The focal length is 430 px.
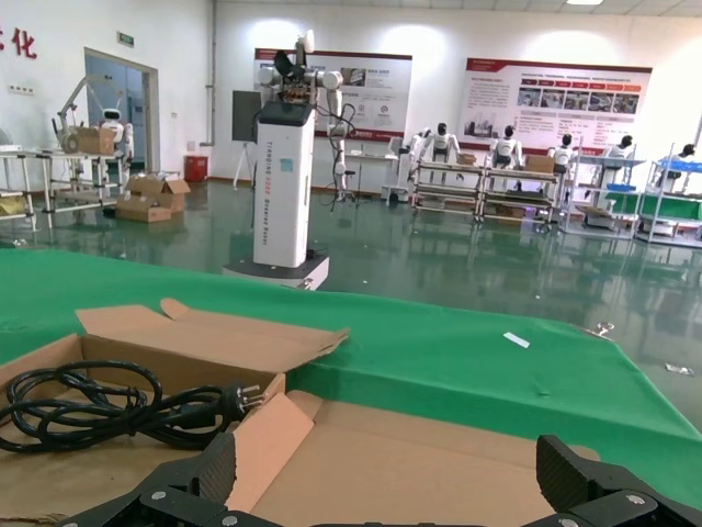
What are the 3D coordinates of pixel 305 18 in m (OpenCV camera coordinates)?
(-0.707, -3.661, 6.299)

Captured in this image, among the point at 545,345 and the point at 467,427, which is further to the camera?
the point at 545,345

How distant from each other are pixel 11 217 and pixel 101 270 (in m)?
4.084

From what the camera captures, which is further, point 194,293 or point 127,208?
point 127,208

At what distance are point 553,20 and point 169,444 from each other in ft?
22.954

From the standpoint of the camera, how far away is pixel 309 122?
2.462m

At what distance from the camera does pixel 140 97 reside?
6.004 m

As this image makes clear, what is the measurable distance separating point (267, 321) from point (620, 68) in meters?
6.827

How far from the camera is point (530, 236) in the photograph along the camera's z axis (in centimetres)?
522.5

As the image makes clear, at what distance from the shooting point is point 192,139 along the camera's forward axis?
6767mm

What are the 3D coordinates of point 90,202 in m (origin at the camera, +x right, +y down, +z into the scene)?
(-3.066, -0.741, 4.969)

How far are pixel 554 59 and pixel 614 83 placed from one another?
0.866m

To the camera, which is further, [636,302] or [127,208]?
[127,208]

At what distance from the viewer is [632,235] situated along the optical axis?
534.0 cm

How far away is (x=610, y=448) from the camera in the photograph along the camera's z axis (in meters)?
0.439

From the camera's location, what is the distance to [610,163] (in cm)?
549.1

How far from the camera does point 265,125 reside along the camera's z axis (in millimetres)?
2444

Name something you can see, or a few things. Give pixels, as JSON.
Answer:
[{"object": "cord", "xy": [111, 405]}]
